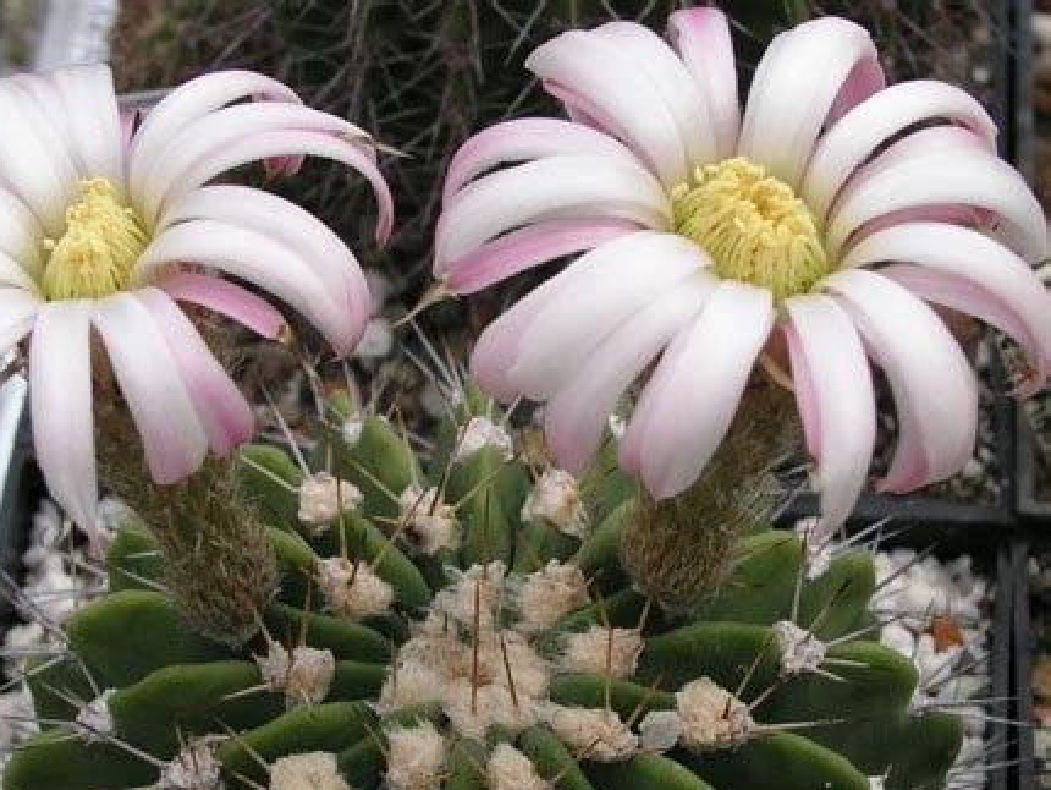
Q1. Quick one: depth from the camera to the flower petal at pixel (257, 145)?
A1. 0.254 metres

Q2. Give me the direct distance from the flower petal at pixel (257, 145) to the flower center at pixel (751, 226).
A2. 0.044 metres

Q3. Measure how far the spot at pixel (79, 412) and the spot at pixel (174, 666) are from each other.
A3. 0.060 metres

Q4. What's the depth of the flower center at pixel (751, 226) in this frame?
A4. 0.247 metres

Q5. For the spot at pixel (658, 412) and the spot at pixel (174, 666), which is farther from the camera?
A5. the spot at pixel (174, 666)

